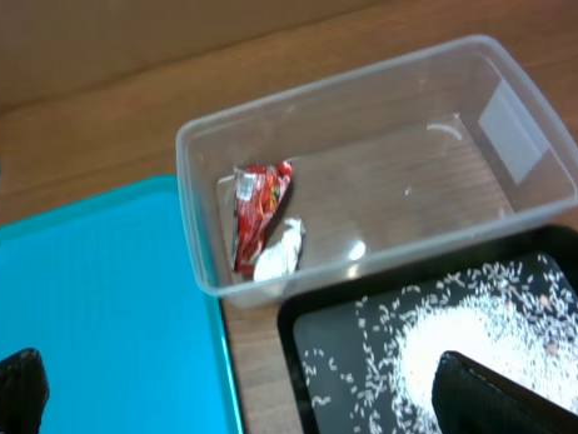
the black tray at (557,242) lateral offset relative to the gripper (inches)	right by 10.9
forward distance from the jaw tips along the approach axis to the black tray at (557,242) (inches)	9.6
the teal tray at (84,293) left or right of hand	left
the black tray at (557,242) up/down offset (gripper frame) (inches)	down by 3.5
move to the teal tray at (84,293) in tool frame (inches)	left by 7.0 / down by 7.6 / forward by 12.4
